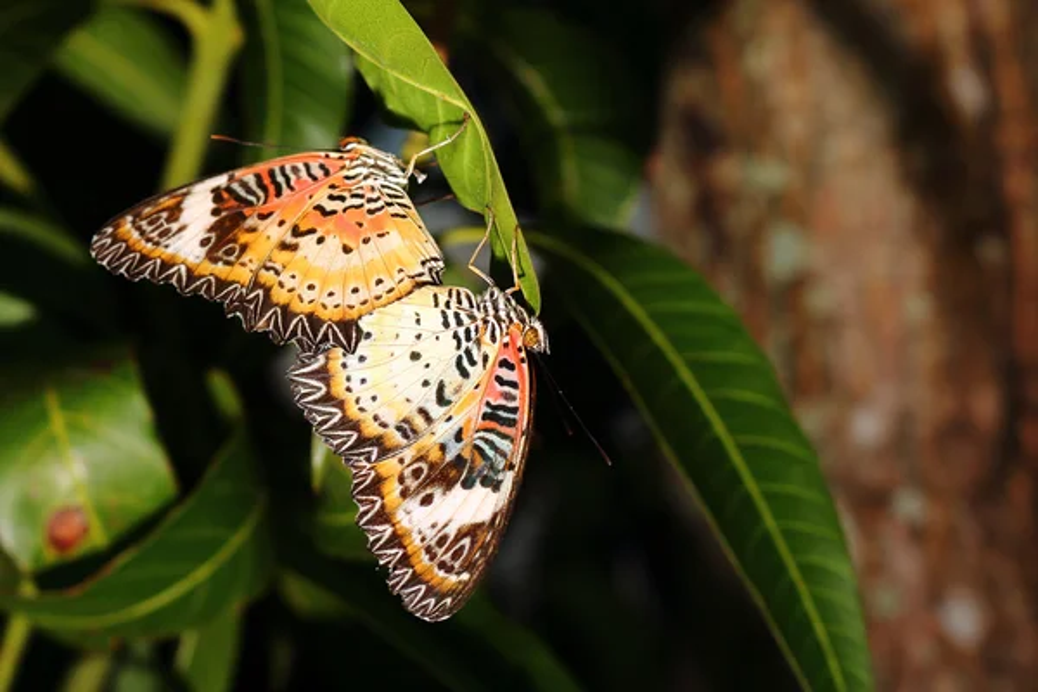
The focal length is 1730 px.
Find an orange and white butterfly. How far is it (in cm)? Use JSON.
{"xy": [431, 431], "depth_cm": 24.3}
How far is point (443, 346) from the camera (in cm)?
24.4
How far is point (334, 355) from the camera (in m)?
0.238
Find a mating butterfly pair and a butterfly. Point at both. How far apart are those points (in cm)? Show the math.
Mating butterfly pair: at (364, 345), depth ≈ 24.0 cm
Butterfly: at (284, 243), depth ≈ 23.8 cm
Difference in the image plane ≈ 1.8 cm
Depth difference = 24.0 - 23.8 = 0.2 cm
Straight-line distance = √(difference in the image plane² + depth difference²) = √(1.8² + 0.2²) = 1.8 cm
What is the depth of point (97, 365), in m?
0.305
